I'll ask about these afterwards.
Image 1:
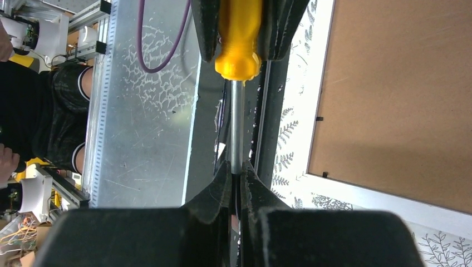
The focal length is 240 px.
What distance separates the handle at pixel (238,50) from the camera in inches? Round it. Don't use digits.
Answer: three inches
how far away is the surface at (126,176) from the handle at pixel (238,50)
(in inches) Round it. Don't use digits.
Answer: twenty-one inches
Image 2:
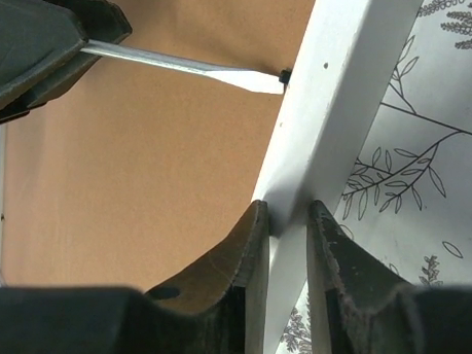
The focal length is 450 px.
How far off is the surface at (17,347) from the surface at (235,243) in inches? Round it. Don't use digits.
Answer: three inches
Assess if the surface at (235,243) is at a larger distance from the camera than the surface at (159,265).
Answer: no
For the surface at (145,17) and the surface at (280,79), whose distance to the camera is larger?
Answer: the surface at (145,17)
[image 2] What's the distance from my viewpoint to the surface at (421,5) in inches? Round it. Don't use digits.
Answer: five inches
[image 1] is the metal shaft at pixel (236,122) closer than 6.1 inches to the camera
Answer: yes
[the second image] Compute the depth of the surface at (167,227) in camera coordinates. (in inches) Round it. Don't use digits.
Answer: nine inches
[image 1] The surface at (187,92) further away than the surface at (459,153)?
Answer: yes
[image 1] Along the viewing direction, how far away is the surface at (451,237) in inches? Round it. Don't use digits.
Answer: eight inches
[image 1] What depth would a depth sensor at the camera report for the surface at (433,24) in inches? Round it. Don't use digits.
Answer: eight inches
